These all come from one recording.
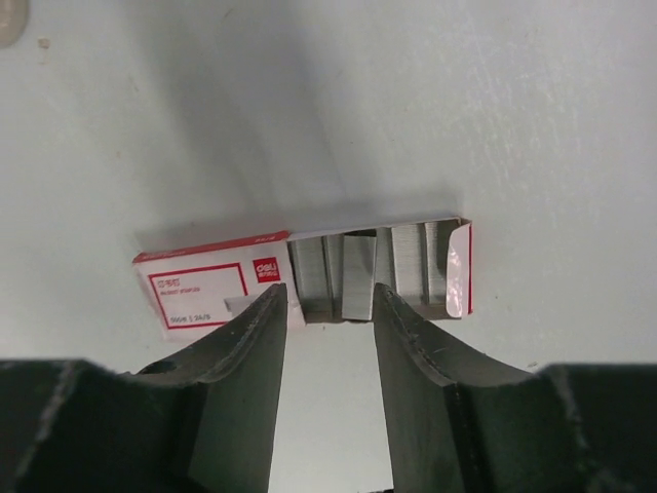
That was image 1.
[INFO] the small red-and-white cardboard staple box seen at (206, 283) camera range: 16.6cm
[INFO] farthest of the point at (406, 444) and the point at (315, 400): The point at (315, 400)
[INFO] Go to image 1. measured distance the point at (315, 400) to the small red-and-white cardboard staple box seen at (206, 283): 7.7cm
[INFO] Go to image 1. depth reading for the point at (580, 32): 12.9cm
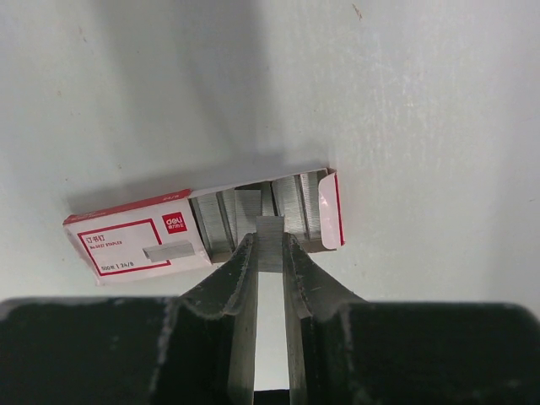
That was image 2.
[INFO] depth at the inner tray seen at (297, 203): 16.1cm
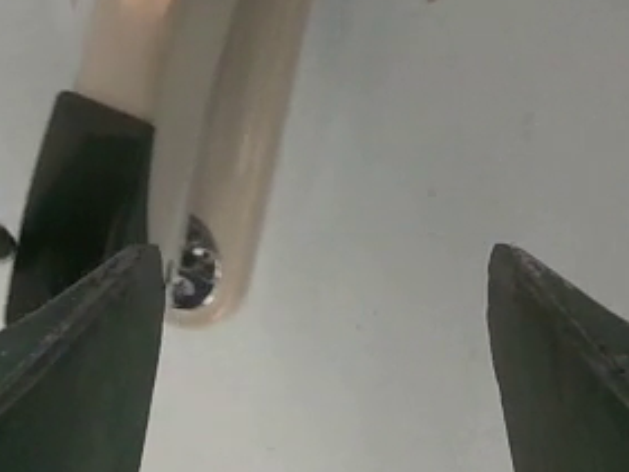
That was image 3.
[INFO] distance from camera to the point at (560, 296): 11.6cm
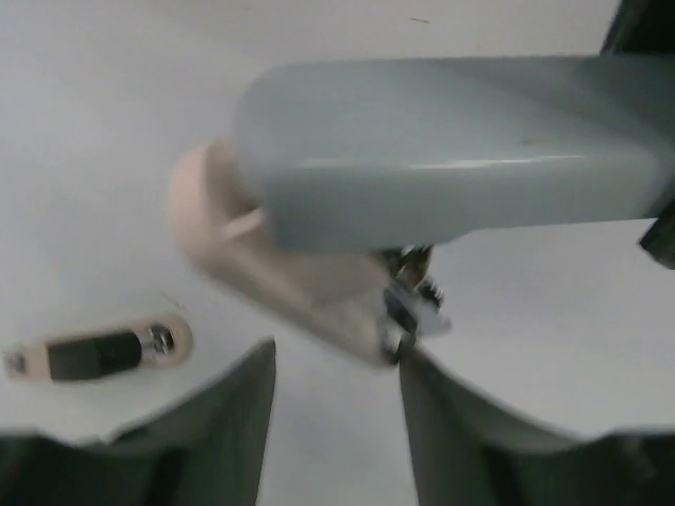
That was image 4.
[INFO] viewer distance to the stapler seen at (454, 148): 6.4cm
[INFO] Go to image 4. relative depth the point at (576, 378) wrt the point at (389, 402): -3.3cm
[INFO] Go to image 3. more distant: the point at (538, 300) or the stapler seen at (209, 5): The stapler seen at (209, 5)
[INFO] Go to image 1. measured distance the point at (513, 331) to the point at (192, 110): 15.7cm
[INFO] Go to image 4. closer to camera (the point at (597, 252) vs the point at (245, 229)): The point at (245, 229)
